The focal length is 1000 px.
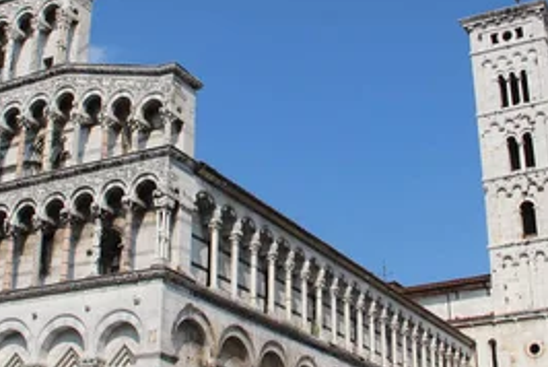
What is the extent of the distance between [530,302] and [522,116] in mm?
10210

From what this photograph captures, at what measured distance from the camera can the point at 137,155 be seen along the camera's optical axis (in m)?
29.0

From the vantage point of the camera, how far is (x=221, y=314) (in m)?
29.9

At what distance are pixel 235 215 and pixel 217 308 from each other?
135 inches

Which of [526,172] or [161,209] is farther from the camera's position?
[526,172]

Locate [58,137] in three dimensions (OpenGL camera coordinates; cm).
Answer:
(-686, 148, -3179)

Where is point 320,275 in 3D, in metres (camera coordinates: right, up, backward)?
(1.70, -3.37, -37.25)

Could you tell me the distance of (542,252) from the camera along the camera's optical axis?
51.5 metres

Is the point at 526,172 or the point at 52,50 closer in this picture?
the point at 52,50

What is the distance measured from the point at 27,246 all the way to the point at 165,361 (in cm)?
675

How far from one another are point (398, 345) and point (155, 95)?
61.7 ft

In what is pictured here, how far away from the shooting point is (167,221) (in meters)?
28.3

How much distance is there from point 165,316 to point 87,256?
379cm

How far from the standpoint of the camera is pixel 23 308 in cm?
2945

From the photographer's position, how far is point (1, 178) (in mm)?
32454

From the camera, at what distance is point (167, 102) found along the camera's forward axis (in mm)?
29815

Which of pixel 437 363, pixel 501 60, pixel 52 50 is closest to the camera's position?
pixel 52 50

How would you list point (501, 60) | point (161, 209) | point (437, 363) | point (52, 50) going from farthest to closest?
point (501, 60), point (437, 363), point (52, 50), point (161, 209)

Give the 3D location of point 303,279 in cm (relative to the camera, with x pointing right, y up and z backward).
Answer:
(106, -341, -3611)

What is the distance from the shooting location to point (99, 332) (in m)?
27.8

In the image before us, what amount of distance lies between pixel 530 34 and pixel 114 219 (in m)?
33.7

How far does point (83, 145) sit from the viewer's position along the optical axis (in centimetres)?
3128

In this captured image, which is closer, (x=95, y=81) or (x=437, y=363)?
(x=95, y=81)
